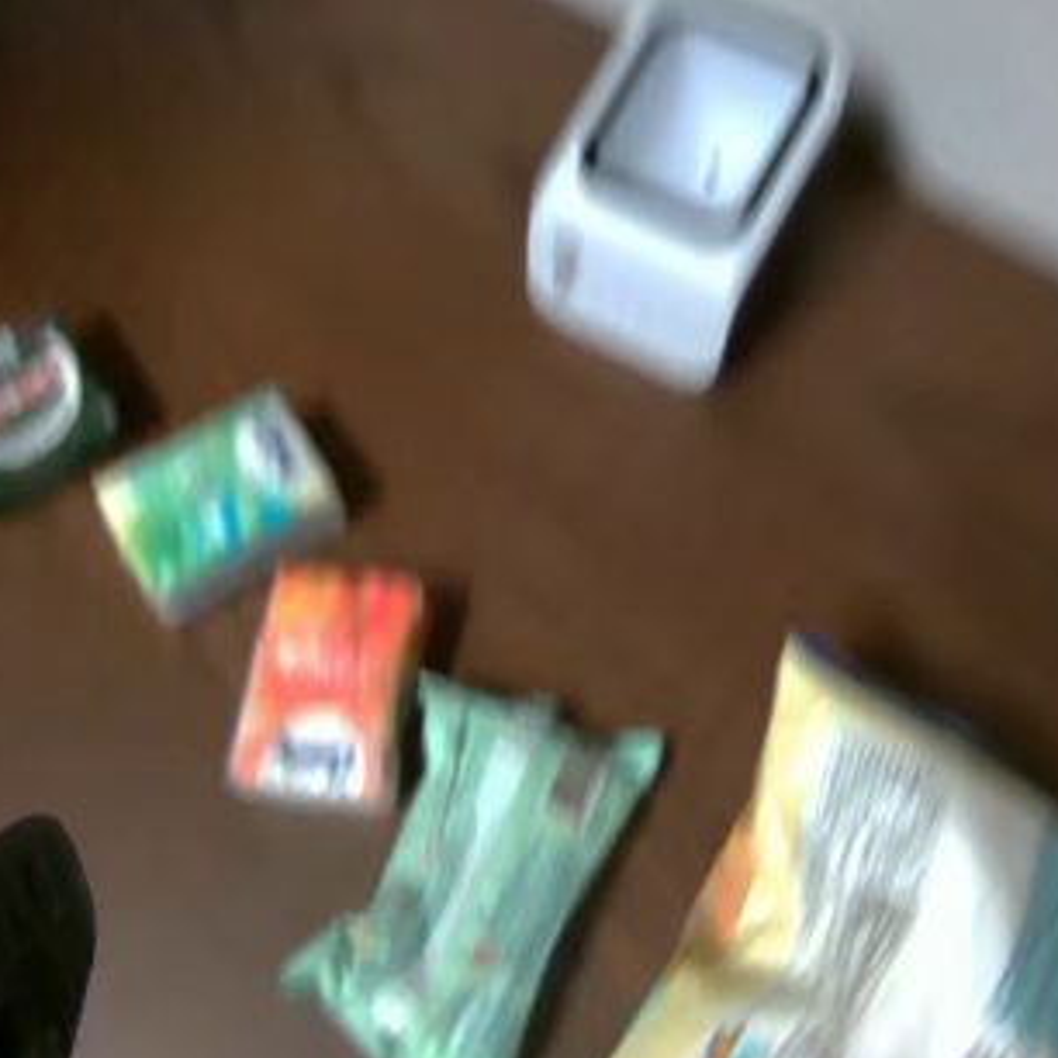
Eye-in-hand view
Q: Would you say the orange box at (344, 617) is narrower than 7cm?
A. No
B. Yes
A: B. Yes
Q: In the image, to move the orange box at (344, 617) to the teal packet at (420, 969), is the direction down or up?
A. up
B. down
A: B. down
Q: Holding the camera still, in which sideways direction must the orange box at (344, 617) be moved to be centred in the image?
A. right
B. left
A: A. right
